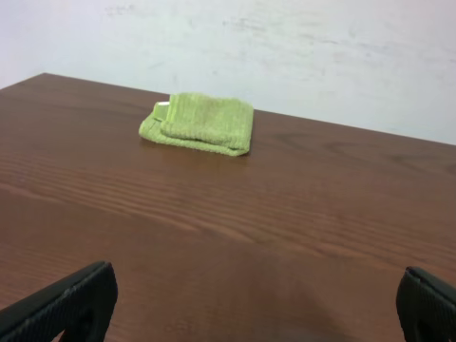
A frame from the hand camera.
Input: tcp to the cloth @ (202, 123) along the approach axis, how far
Output: Approx. 39.6 cm.
Input: Give the horizontal offset in the image from the fingertips to the cloth @ (202, 123).
Output: 8.1 cm left.
